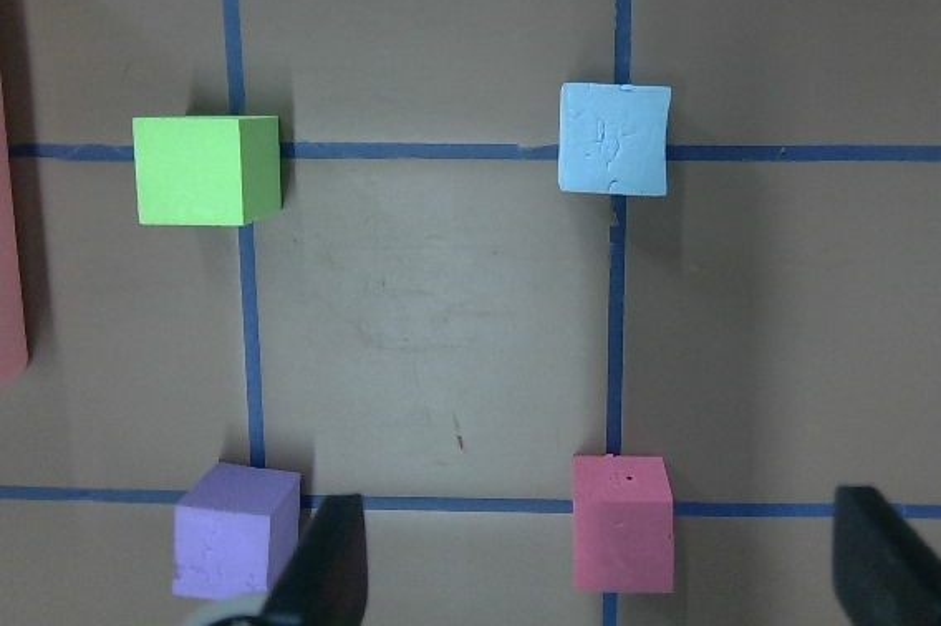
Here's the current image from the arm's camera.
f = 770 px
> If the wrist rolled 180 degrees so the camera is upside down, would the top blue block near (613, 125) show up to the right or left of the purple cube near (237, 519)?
left
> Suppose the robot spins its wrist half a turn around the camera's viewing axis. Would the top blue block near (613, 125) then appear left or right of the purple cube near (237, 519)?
left
